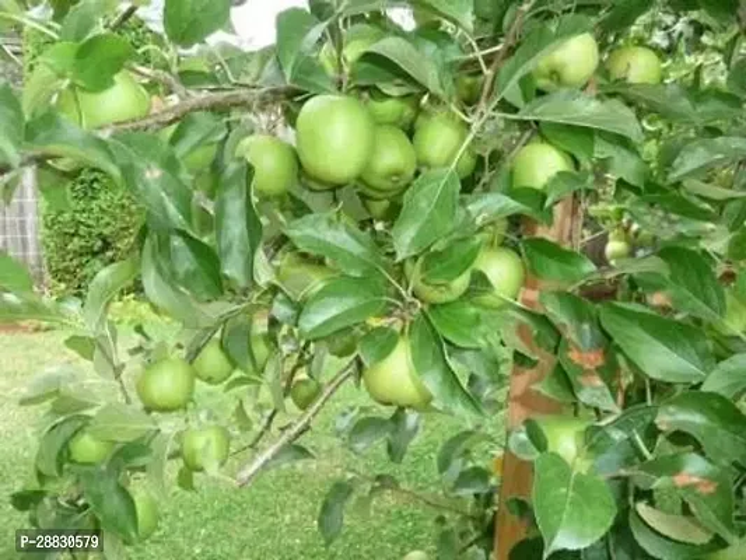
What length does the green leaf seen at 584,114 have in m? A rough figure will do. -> Probably 0.1 m.
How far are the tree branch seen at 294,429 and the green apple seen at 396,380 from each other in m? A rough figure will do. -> That's roughly 0.2 m.
